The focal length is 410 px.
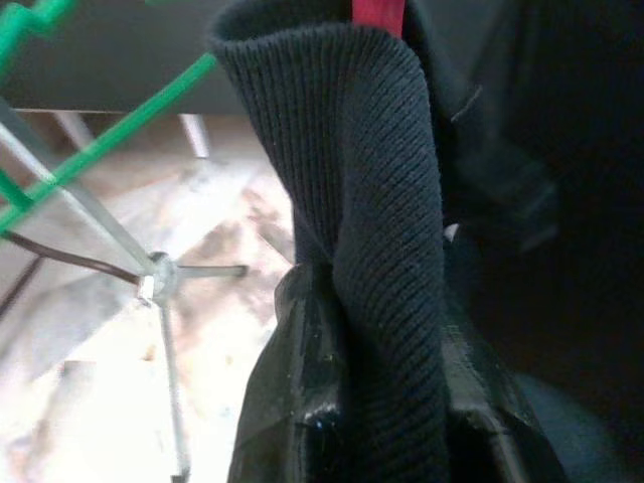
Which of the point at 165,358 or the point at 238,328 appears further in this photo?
the point at 238,328

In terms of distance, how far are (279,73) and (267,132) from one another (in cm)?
1.1

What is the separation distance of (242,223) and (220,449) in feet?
1.797

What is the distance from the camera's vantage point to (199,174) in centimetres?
121.6

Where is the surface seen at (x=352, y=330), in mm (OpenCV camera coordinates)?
(4, 14, 63)

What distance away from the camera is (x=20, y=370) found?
2.788 ft

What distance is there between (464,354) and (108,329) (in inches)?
39.06

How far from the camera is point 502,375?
0.059m

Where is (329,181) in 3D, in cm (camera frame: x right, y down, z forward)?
(0.1, -1.2, 7.8)

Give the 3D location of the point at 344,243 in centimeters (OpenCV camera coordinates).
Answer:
(0.3, 0.0, 6.7)

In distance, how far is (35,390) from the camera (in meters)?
0.822

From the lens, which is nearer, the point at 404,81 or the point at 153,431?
the point at 404,81

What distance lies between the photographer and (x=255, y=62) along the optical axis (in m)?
0.069

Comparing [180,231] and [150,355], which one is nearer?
[150,355]

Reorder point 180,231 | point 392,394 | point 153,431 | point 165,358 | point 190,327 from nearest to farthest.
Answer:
point 392,394 < point 165,358 < point 153,431 < point 190,327 < point 180,231

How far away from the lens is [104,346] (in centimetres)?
87.1

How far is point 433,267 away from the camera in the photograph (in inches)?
2.39

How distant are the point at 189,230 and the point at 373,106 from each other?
1.072 metres

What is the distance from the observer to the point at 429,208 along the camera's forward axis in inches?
2.43

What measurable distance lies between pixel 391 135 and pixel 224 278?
3.103ft

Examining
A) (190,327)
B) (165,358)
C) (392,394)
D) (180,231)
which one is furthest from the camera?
(180,231)

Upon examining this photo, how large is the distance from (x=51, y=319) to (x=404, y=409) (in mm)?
1082

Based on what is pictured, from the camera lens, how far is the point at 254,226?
106.9 cm
